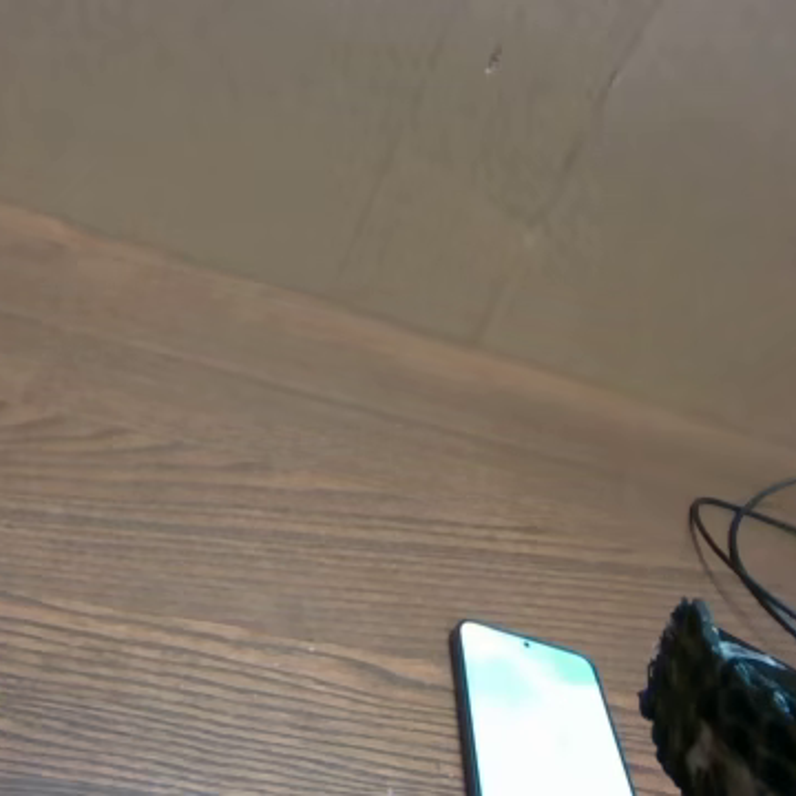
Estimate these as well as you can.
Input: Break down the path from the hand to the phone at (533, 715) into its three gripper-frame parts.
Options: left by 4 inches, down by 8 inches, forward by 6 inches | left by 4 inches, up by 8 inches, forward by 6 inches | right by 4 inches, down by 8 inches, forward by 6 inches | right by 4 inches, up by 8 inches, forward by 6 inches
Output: right by 4 inches, down by 8 inches, forward by 6 inches
